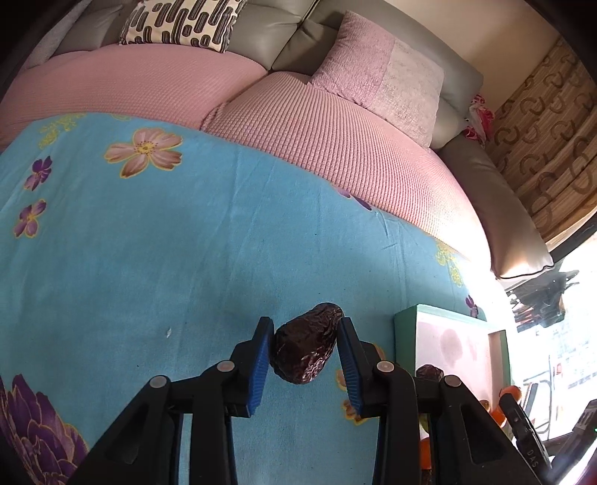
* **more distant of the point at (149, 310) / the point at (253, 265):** The point at (253, 265)
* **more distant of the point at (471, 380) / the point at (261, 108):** The point at (261, 108)
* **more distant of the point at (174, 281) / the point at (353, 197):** The point at (353, 197)
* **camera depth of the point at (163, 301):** 13.3 centimeters
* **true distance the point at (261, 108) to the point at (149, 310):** 34.2 centimeters
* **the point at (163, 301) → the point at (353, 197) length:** 24.6 centimeters
